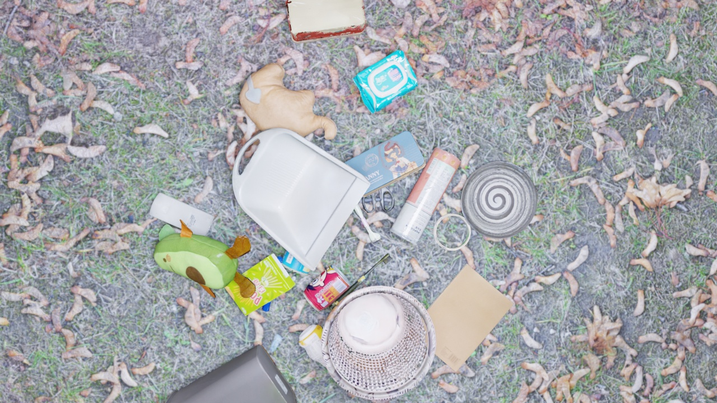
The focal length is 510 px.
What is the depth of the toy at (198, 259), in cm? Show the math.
Edge pixels: (154, 259), (254, 284)
True size ~ 21.9 cm
Size in the image = sqrt((254 - 154)**2 + (284 - 259)**2) = 103 px
Distance = focal length * true size / size in the image = 510 * 21.9 / 103 = 108.4 cm
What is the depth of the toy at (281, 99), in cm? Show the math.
Edge pixels: (252, 73), (332, 139)
True size ~ 22.8 cm
Size in the image = sqrt((332 - 252)**2 + (139 - 73)**2) = 104 px
Distance = focal length * true size / size in the image = 510 * 22.8 / 104 = 111.8 cm
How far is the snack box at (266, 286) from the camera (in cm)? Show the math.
Edge pixels: (235, 302), (285, 268)
True size ~ 13.2 cm
Size in the image = sqrt((285 - 235)**2 + (302 - 268)**2) = 60 px
Distance = focal length * true size / size in the image = 510 * 13.2 / 60 = 112.2 cm
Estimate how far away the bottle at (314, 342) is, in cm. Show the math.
Edge pixels: (317, 324), (322, 365)
True size ~ 9.2 cm
Size in the image = sqrt((322 - 317)**2 + (365 - 324)**2) = 41 px
Distance = focal length * true size / size in the image = 510 * 9.2 / 41 = 114.4 cm
